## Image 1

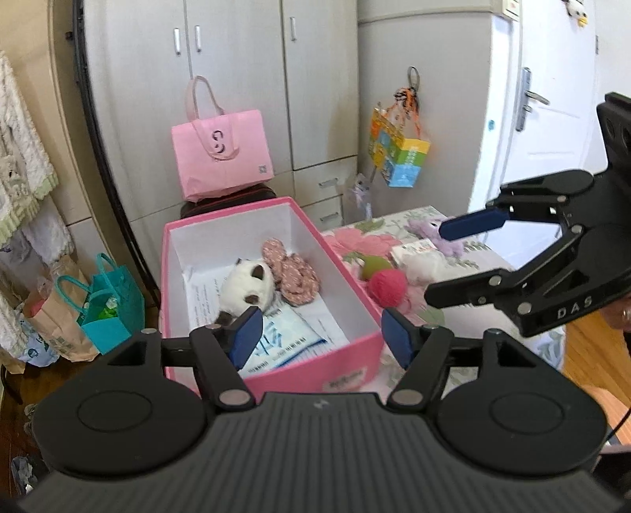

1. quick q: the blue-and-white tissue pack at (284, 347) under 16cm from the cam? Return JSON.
{"estimate": false}
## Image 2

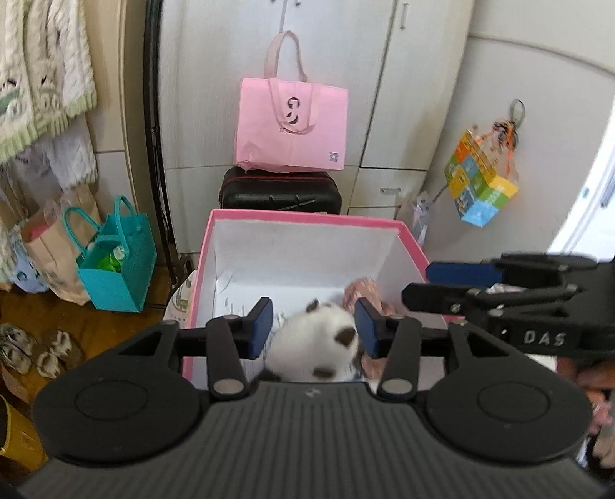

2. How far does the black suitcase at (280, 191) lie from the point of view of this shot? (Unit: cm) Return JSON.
{"estimate_cm": 79.4}
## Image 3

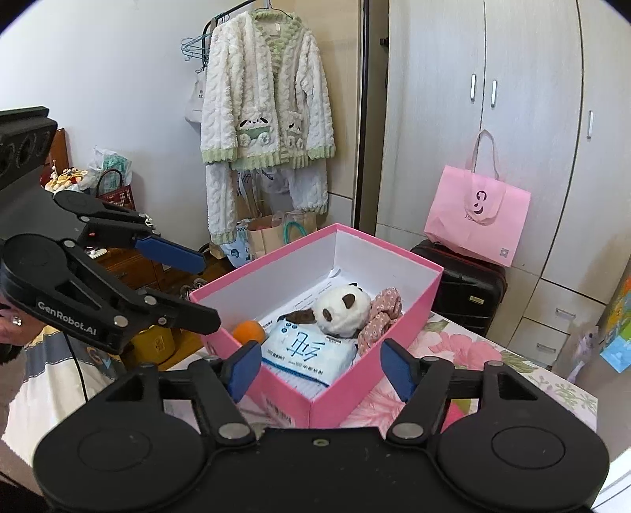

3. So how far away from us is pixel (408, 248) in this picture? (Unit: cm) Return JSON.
{"estimate_cm": 114.5}
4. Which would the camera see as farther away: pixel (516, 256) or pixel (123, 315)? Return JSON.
{"estimate": "pixel (516, 256)"}
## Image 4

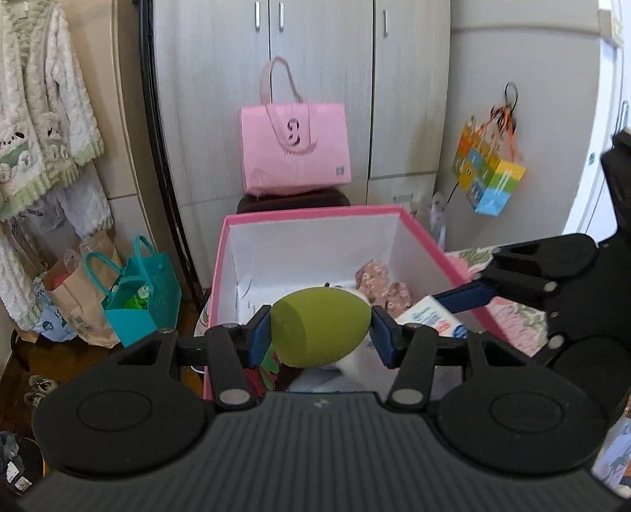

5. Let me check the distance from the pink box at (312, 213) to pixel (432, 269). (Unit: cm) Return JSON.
{"estimate_cm": 14.1}
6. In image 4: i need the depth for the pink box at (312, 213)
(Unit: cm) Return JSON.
{"estimate_cm": 32.0}
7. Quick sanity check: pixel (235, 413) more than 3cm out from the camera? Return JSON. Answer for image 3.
{"estimate": true}
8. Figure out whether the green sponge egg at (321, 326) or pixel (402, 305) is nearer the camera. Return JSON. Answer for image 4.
{"estimate": "green sponge egg at (321, 326)"}
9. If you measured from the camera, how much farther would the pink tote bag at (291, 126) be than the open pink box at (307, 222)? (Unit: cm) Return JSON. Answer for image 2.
{"estimate_cm": 47.5}
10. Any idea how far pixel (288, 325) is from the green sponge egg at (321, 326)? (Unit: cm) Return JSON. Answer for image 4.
{"estimate_cm": 1.5}
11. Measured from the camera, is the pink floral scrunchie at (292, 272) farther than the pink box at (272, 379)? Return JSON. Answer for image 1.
{"estimate": true}
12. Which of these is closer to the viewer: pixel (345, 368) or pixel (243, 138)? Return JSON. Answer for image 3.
{"estimate": "pixel (345, 368)"}
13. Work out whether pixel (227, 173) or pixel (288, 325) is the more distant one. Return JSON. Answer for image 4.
{"estimate": "pixel (227, 173)"}
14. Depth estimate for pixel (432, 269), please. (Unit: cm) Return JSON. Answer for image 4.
{"estimate_cm": 27.3}
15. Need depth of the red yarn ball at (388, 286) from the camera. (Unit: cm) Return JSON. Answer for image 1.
{"estimate_cm": 40.2}
